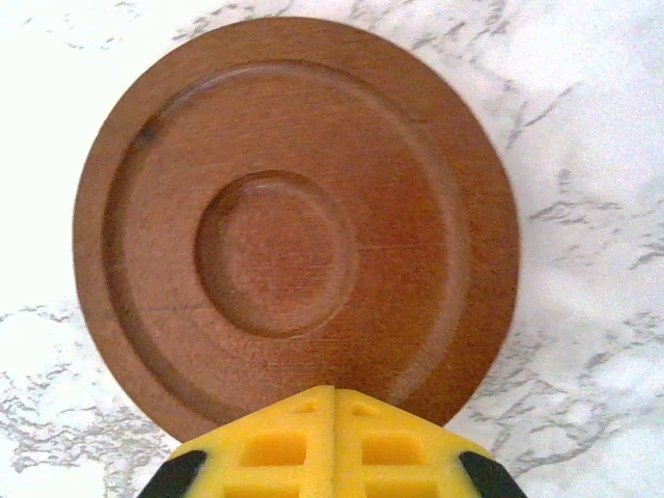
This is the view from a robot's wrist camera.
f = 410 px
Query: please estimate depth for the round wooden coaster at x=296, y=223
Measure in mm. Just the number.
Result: 97
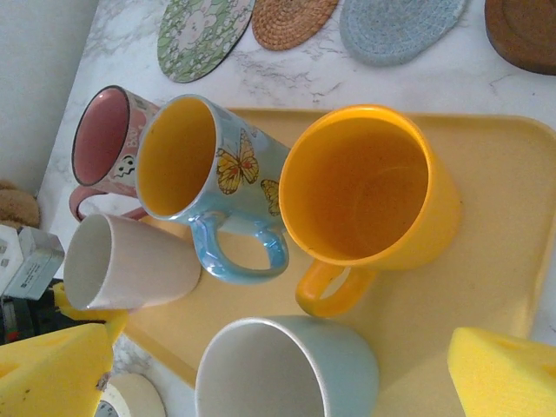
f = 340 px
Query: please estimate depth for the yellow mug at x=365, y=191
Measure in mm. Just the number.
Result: 255
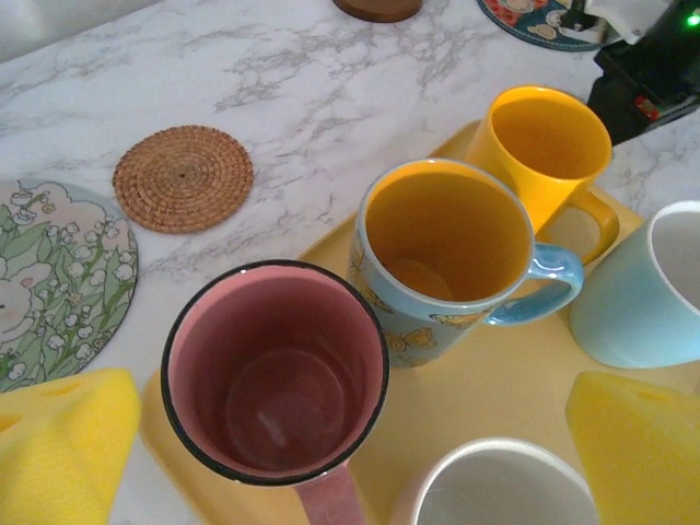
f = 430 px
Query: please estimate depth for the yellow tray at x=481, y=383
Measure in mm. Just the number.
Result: 285
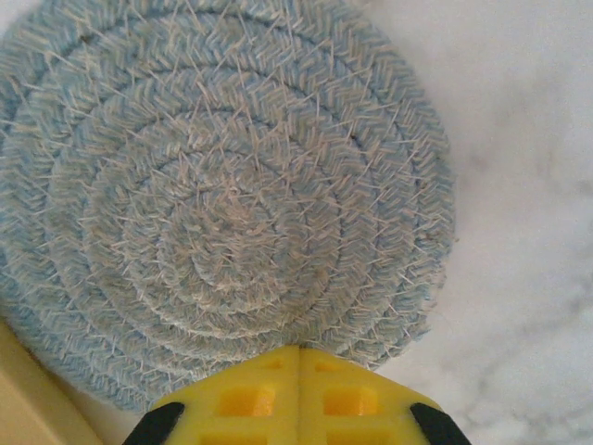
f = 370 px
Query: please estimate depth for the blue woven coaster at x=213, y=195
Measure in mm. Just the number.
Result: 78
